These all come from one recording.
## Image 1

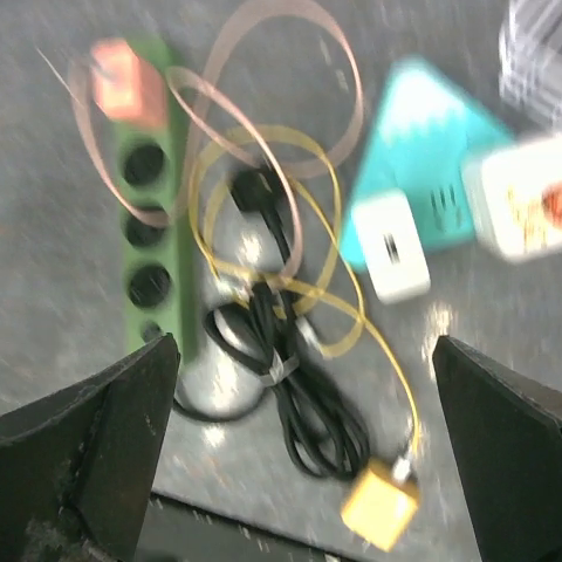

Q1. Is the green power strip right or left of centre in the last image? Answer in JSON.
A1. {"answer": "left"}

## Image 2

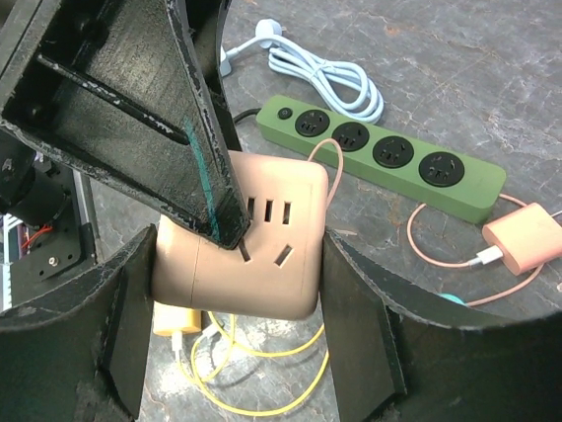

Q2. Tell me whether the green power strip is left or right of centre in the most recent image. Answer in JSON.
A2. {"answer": "right"}

